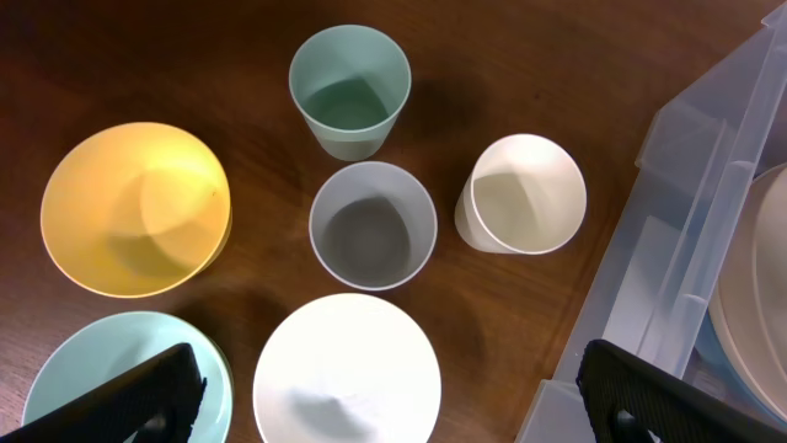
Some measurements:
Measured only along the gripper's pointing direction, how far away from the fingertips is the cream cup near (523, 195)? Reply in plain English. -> Along where the gripper points, the separation between its tips and the cream cup near (523, 195) is 22.4 cm.
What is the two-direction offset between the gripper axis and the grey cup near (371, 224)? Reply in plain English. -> The in-plane displacement from the gripper axis to the grey cup near (371, 224) amounts to 1.8 cm left and 6.9 cm down.
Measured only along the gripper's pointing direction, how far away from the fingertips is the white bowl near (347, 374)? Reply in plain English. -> Along where the gripper points, the separation between its tips and the white bowl near (347, 374) is 14.4 cm.
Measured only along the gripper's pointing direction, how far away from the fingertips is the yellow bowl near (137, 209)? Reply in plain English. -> Along where the gripper points, the separation between its tips and the yellow bowl near (137, 209) is 20.6 cm.
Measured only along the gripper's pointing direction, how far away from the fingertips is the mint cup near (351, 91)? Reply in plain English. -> Along where the gripper points, the separation between its tips and the mint cup near (351, 91) is 26.5 cm.
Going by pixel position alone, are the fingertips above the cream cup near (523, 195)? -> No.
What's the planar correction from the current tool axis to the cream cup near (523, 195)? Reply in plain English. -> Aligning the claw with the cream cup near (523, 195) in the gripper's own frame takes 10.2 cm right and 4.8 cm down.
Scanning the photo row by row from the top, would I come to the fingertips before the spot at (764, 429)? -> Yes.
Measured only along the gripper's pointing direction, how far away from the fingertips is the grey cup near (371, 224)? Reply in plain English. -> Along where the gripper points, the separation between its tips and the grey cup near (371, 224) is 21.3 cm.
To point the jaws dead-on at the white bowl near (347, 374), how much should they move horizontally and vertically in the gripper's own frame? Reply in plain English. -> To center the white bowl near (347, 374) on the tool axis, the gripper moves 3.5 cm left and 15.8 cm down.
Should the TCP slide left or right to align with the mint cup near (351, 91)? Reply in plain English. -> To bring the tool in line with the mint cup near (351, 91), nudge it left.
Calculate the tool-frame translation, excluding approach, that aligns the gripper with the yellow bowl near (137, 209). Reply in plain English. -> To center the yellow bowl near (137, 209) on the tool axis, the gripper moves 19.7 cm left and 5.3 cm down.
